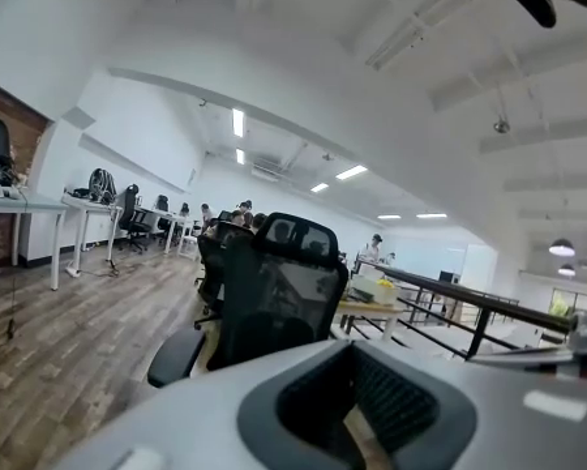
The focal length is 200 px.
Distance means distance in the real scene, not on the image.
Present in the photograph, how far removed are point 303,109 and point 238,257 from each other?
6.048ft

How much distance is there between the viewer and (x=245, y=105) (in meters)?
1.83

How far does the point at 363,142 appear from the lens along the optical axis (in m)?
2.10

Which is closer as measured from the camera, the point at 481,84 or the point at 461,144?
the point at 481,84

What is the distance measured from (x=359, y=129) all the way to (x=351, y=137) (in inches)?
6.51

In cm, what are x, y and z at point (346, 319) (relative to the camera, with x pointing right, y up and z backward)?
(62.2, -105.9, -226.3)

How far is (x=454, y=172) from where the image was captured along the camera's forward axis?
253.0 cm

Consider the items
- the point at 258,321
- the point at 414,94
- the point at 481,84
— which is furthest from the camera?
the point at 414,94

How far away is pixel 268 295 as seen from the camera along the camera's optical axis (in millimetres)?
785

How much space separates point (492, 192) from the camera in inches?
112.57

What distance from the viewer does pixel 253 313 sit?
0.76 metres

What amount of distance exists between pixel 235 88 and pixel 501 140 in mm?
4199

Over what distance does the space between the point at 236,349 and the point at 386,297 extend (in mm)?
1082

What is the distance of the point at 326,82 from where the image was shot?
6.352ft

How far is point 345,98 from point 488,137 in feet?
9.45

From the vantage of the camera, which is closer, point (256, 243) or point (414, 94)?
point (256, 243)

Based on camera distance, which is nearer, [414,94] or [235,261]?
[235,261]

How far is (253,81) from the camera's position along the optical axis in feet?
5.86

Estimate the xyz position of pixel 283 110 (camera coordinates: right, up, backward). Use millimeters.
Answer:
(-153, 1274, -1880)

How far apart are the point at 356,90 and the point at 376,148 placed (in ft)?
2.52

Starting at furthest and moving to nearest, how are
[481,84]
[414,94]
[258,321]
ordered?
[414,94] → [481,84] → [258,321]

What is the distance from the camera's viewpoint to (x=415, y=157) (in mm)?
2305

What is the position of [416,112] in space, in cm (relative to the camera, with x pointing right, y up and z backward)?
(168.0, 183.6, -221.9)
